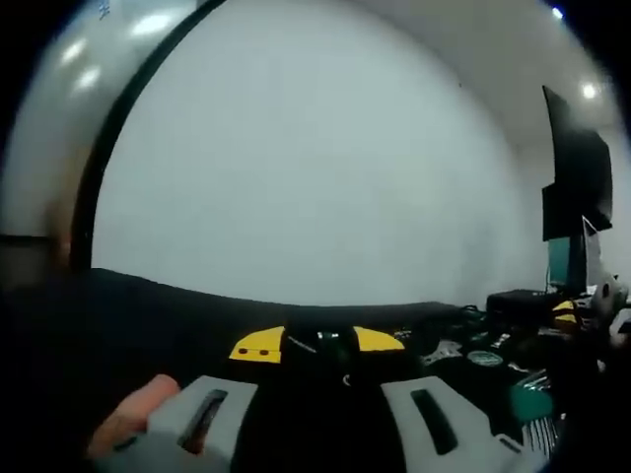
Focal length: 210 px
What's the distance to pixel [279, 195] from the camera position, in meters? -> It's about 0.516 meters away.
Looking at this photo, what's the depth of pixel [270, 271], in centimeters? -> Pixel [270, 271] sits about 51.0 centimeters away.
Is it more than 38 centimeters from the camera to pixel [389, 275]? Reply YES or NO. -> YES
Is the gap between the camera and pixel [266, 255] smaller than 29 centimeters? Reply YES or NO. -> NO
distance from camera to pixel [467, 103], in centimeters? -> Approximately 94.2 centimeters.
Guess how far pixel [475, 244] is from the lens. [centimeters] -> Maybe 88.9 centimeters.
